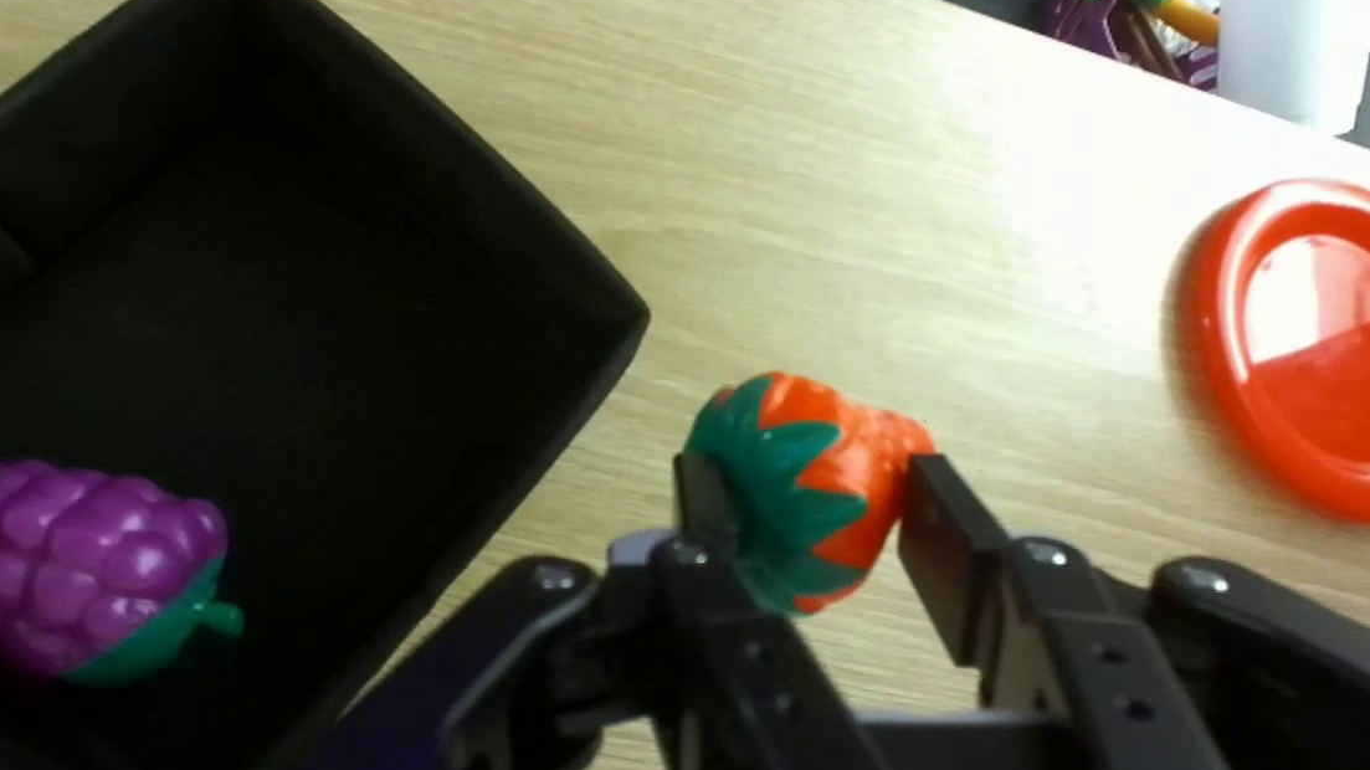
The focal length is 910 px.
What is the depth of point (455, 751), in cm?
8.9
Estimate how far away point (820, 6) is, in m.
0.324
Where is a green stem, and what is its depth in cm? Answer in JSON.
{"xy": [221, 619], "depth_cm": 21.1}
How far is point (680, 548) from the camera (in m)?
0.127
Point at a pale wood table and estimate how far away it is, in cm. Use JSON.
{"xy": [880, 225], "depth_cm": 31.3}
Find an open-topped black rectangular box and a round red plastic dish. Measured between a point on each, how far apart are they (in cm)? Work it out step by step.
Open-topped black rectangular box: at (445, 225), depth ≈ 25.8 cm
Round red plastic dish: at (1343, 375), depth ≈ 35.2 cm
Offset in the image plane ≈ 32.8 cm
Depth offset = 35.2 − 25.8 = 9.4 cm
Straight-line distance = √(offset in the image plane² + depth offset²) = √(32.8² + 9.4²) = 34.1 cm
